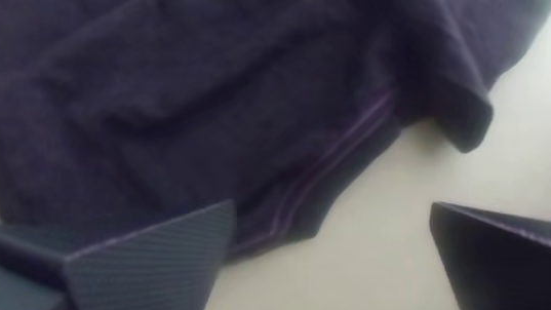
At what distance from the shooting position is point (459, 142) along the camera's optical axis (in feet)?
0.587

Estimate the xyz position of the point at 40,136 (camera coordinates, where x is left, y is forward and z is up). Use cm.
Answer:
(13.0, 16.2, 0.6)

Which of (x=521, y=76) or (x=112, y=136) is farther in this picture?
(x=521, y=76)

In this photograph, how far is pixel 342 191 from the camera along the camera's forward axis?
0.188 metres

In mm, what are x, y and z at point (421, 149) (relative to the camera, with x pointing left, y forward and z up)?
(-85, 195, 2)

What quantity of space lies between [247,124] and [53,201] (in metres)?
0.117

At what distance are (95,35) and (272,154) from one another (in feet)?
0.407

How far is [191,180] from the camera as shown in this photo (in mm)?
181

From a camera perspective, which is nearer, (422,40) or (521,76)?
(422,40)

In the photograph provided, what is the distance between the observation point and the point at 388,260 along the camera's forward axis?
187mm

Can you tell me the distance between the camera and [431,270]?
0.187m

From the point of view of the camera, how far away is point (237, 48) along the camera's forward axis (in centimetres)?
18.2

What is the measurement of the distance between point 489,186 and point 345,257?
0.339ft

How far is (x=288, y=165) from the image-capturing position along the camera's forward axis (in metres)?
0.184

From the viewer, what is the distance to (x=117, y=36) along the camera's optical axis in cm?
17.8

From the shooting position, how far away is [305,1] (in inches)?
7.35

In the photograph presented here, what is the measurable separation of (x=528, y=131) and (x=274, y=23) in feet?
0.612

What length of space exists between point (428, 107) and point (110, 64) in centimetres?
17.9

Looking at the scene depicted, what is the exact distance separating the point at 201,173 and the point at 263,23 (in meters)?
0.087

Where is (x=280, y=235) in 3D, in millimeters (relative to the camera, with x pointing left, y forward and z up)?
(-2, 181, -42)
